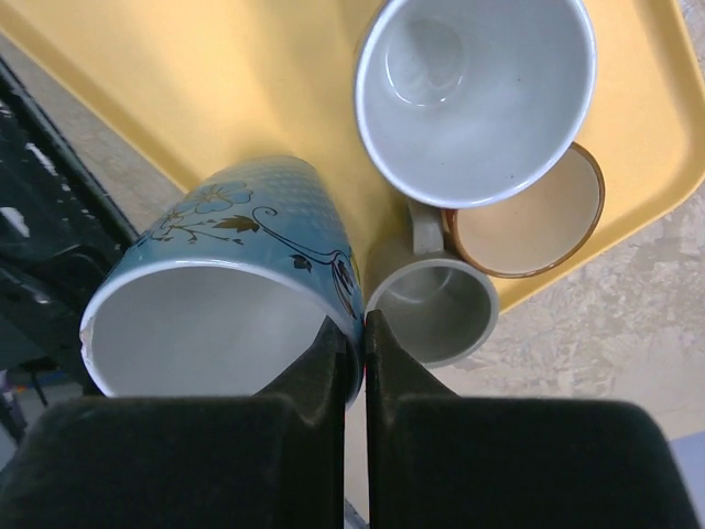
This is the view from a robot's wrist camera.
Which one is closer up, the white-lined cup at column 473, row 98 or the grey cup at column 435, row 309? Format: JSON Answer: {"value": "white-lined cup"}
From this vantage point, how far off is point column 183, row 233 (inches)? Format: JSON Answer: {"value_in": 4.5}
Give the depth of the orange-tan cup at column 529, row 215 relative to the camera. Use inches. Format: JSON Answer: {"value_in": 8.4}
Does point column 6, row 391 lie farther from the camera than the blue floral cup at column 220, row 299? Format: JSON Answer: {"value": true}
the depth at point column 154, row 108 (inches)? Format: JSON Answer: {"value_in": 7.9}
